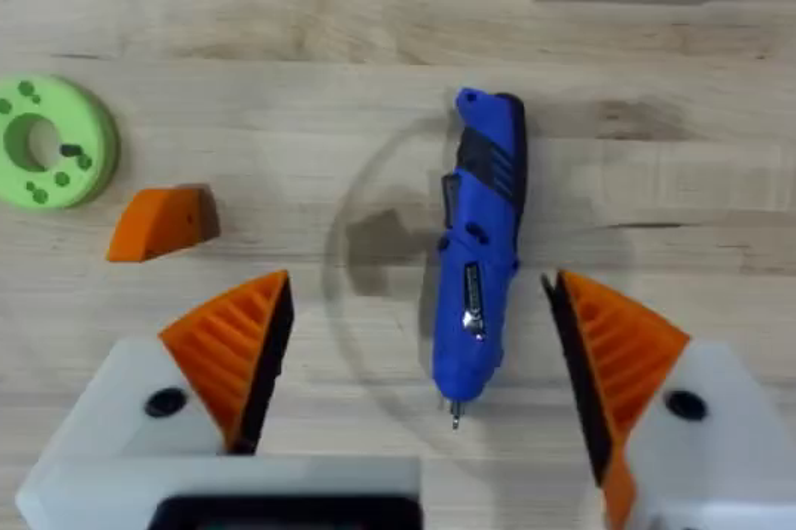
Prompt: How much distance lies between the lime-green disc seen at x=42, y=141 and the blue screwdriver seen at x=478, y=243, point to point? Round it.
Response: About 31 centimetres.

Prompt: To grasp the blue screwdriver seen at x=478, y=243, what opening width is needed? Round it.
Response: About 5 centimetres.

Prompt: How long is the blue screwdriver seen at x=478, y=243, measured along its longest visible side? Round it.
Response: About 20 centimetres.

